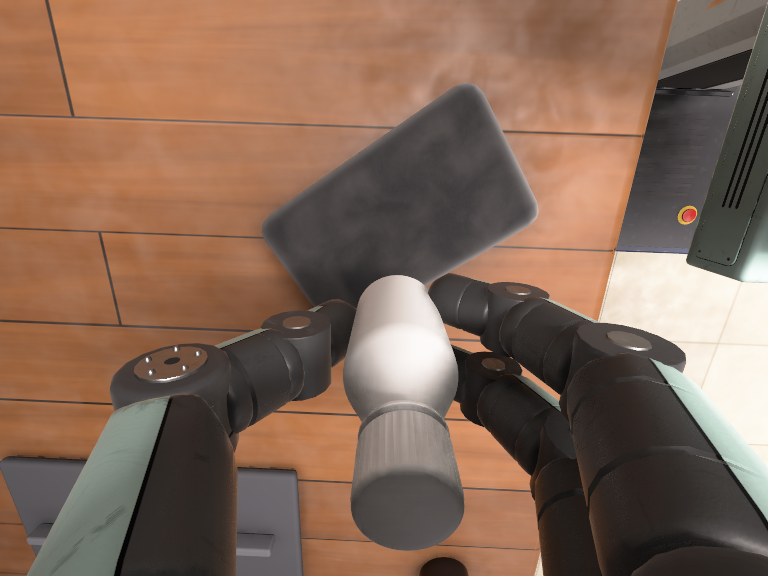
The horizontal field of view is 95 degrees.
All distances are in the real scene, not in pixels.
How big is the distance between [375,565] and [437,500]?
1.749 ft

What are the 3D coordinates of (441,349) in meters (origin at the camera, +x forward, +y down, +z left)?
(0.101, 0.018, -0.017)

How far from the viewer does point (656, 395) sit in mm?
64

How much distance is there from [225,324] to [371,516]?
0.342m

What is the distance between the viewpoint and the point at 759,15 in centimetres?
47.3

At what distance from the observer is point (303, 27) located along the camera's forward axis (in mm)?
281

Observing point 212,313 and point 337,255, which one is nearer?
point 337,255

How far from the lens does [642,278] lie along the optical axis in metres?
1.221

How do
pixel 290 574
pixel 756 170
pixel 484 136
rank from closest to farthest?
pixel 484 136 → pixel 756 170 → pixel 290 574

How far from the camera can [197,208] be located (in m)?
0.329

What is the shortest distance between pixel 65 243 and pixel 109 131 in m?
0.122

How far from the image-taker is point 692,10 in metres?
0.573

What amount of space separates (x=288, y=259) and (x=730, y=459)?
0.294 meters

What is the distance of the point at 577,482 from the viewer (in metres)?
0.083

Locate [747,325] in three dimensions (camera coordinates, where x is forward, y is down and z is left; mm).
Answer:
(1266, 135, -1311)

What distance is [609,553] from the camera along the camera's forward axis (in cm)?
4.8

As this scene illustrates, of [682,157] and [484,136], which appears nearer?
[484,136]

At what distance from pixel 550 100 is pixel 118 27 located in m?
0.358

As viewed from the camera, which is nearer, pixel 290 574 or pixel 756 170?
pixel 756 170

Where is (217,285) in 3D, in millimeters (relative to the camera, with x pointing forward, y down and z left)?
(353, -3, 167)

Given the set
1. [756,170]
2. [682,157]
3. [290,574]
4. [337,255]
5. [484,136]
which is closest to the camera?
[484,136]

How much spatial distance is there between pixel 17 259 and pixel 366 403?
448mm

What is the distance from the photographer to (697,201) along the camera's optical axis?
887mm
